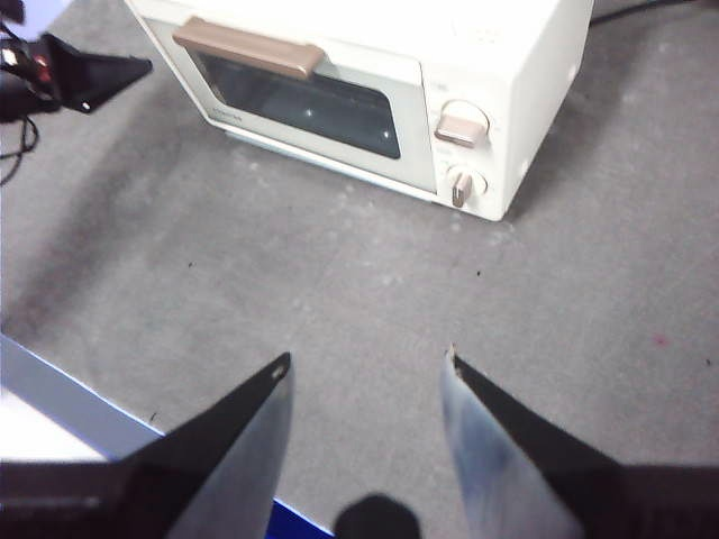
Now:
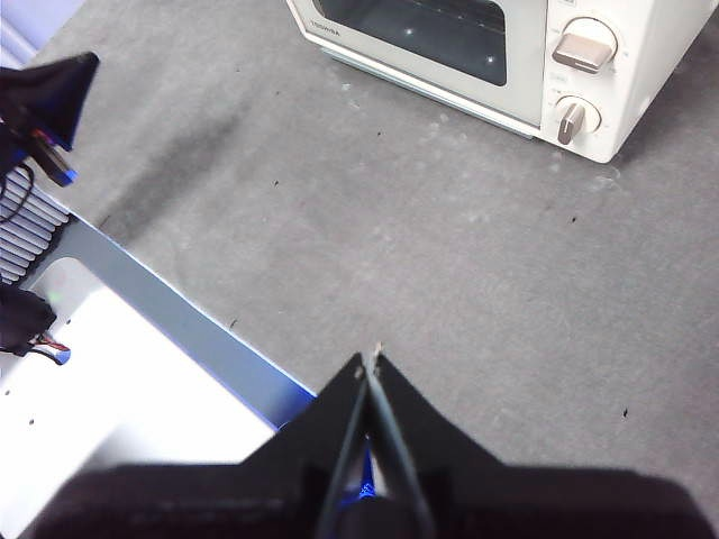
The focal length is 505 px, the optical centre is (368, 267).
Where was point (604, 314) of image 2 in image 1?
[517, 360]
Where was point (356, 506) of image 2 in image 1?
on the gripper
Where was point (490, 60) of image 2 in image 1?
[385, 135]
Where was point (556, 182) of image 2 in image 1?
[459, 240]
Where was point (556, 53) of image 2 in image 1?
[437, 132]
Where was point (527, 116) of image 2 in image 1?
[424, 184]
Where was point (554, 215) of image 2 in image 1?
[460, 270]
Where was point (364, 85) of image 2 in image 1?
[271, 164]
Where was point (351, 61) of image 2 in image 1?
[256, 142]
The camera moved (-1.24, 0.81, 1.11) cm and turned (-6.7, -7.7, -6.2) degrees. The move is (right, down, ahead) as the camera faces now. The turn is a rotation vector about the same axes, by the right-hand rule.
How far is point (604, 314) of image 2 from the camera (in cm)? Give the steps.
Match in image 1: (517, 360)
Lens distortion: small
Without the rotation = (517, 360) rotated by (6.7, 7.7, 6.2) degrees = (583, 323)
Shift in x = 583 - 604 = -21 px
Pixels from centre = 583 - 368 = 215 px
Depth = (focal length * move right - pixels from centre * move ahead) / shift = (505 * (-1.24) - 215 * 1.11) / (-21) = (-626.2 - 238.65) / (-21) = -864.85 / (-21) = 41.2 cm
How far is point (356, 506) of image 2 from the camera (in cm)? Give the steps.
Match in image 1: it moves with the camera, so can't triangulate
Depth by eye: about 8.4 cm
